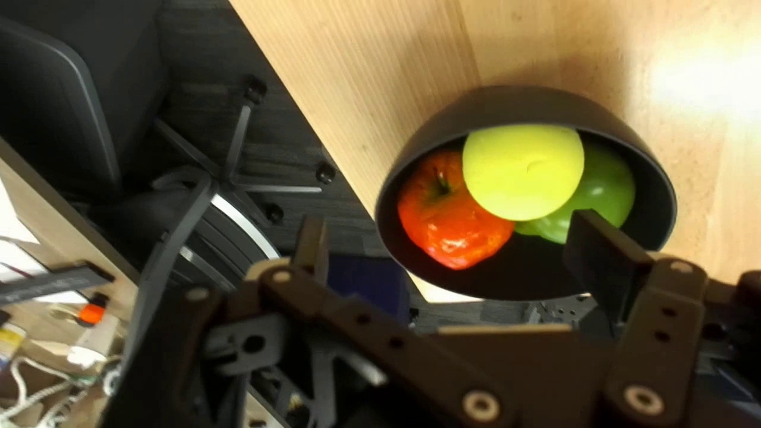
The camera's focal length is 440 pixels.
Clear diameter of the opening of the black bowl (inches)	6.6 in
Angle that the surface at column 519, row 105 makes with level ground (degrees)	73 degrees
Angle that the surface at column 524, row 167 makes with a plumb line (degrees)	58 degrees
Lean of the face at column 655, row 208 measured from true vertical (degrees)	19 degrees
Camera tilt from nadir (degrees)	52 degrees
